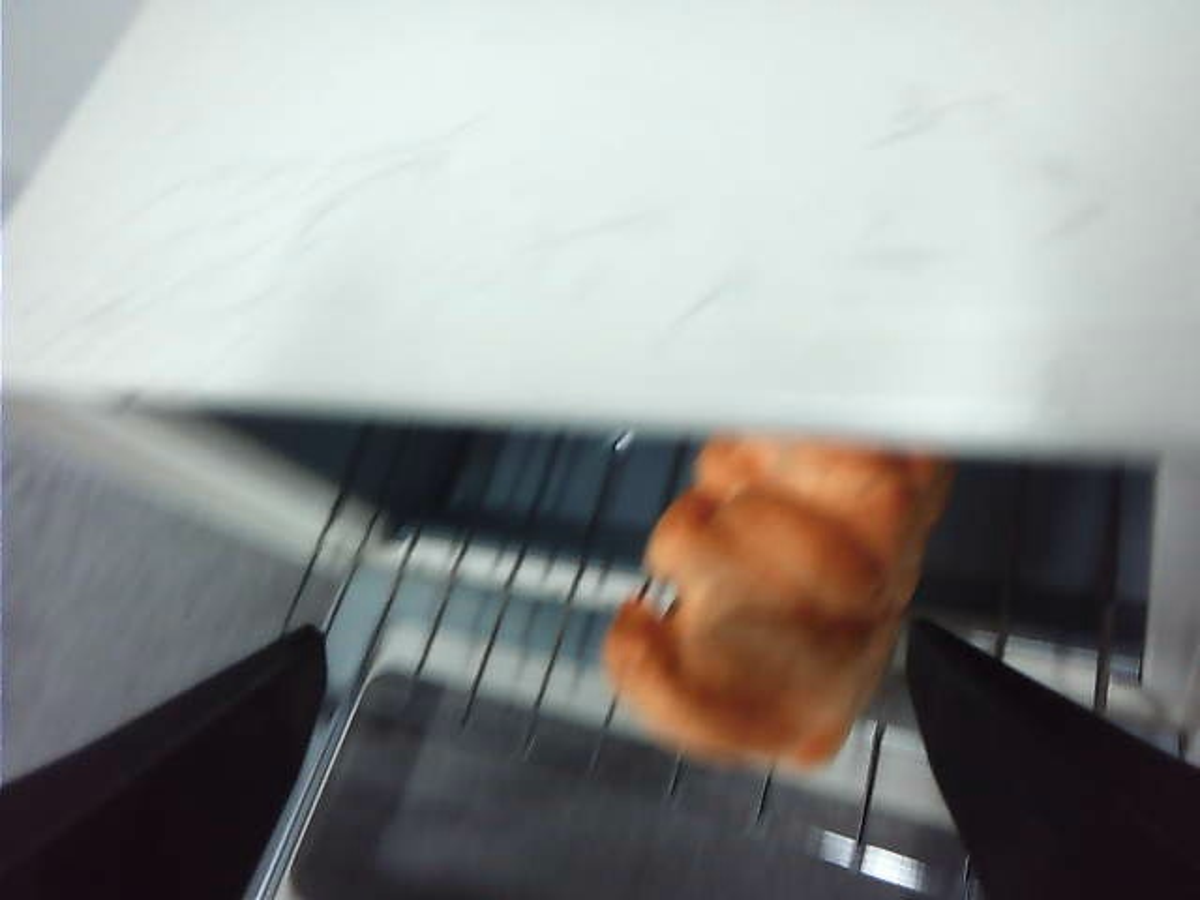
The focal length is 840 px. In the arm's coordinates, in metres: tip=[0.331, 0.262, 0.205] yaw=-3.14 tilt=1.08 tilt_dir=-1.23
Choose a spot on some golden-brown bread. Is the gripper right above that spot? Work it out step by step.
Golden-brown bread: pixel (790, 552)
Where the gripper would land: (805, 771)
Error right in the image ≈ 0.010 m
Error up in the image ≈ 0.038 m
Image right, in the arm's axes = (cos(yaw), sin(yaw)) = (cos(-3.14), sin(-3.14)) = (-1.000, -0.002)
Image up, in the arm's axes = (-sin(yaw), cos(yaw)) = (0.002, -1.000)
Move = error right × image right + error up × image up = 0.010 × (-1.000, -0.002) + 0.038 × (0.002, -1.000) = (-0.010, -0.038) m
New position = tip + move = (0.331, 0.262) + (-0.010, -0.038) = (0.321, 0.224) m
Length of the move = √((-0.010)² + (-0.038)²) = 0.039 m
Lined up (within 0.02 m)? 0.039 ≥ 0.02, so no
